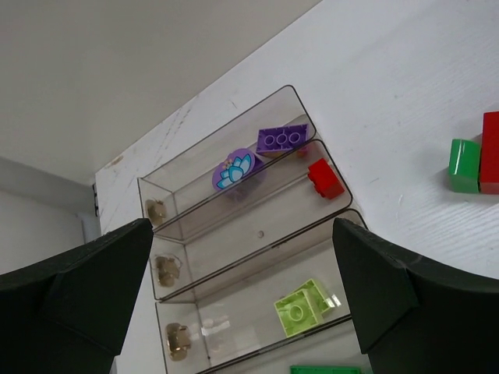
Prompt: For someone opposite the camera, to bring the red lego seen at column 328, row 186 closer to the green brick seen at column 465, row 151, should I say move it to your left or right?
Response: left

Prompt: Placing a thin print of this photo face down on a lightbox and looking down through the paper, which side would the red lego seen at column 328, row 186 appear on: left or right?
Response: left

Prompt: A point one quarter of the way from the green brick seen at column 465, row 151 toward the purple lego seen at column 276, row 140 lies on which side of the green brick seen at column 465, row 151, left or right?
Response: left

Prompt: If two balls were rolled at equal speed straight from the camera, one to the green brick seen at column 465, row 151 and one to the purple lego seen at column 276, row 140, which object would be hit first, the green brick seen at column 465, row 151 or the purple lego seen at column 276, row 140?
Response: the green brick

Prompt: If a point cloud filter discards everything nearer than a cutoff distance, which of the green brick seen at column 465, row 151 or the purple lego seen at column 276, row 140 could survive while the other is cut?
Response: the purple lego

